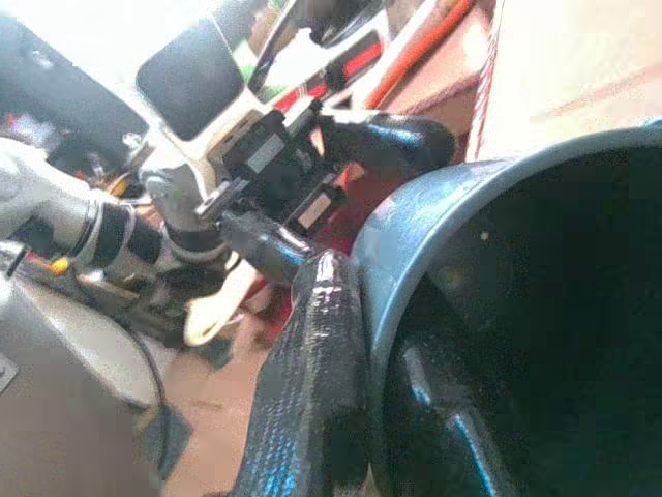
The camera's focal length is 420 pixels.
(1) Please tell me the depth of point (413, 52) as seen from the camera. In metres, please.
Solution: 0.636m
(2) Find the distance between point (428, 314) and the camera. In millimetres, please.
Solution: 62mm
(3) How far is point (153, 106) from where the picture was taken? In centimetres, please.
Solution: 16.5cm
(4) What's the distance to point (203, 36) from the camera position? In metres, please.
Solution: 0.161m
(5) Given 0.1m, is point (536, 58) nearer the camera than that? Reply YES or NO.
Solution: NO
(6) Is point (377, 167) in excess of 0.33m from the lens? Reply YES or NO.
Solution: NO
